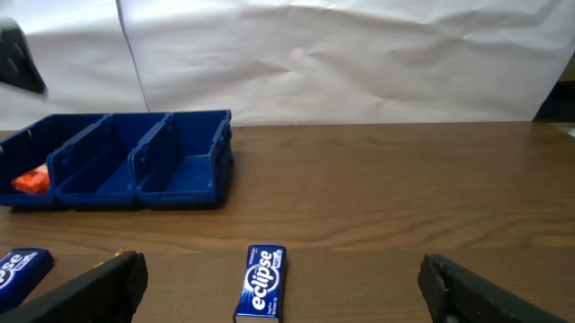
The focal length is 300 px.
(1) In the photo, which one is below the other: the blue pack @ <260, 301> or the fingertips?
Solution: the blue pack @ <260, 301>
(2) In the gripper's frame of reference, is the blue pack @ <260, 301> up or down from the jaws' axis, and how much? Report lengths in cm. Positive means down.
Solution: 15
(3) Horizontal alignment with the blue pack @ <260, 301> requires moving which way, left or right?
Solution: left
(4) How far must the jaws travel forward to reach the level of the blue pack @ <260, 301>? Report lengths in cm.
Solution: 9
